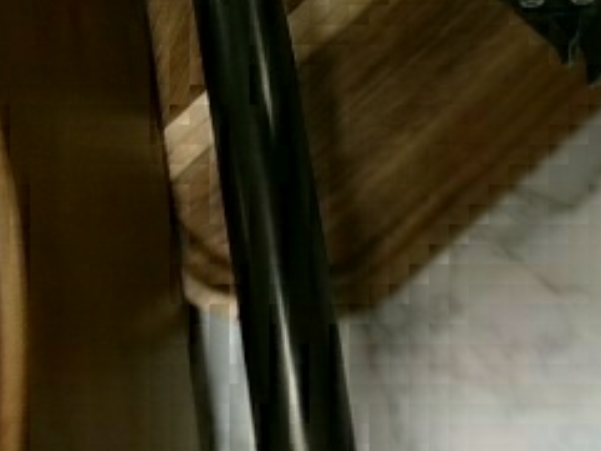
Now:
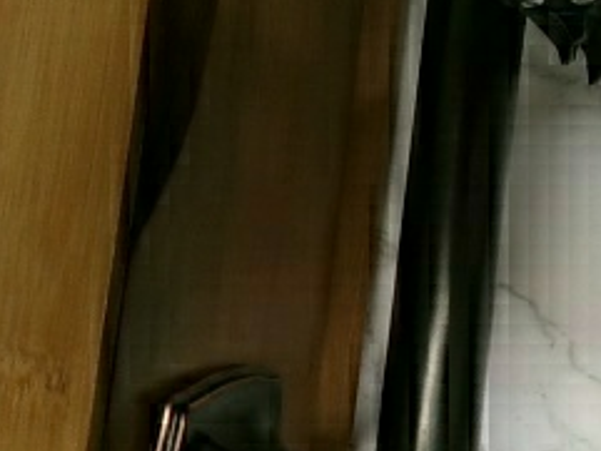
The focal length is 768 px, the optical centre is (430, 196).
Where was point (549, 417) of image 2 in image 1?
out of view
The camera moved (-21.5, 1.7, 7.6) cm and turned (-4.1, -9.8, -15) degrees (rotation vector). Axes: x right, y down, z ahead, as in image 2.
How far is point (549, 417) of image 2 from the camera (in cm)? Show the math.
Same point in image 1: out of view, so can't triangulate
Depth by eye ~ 23.1 cm
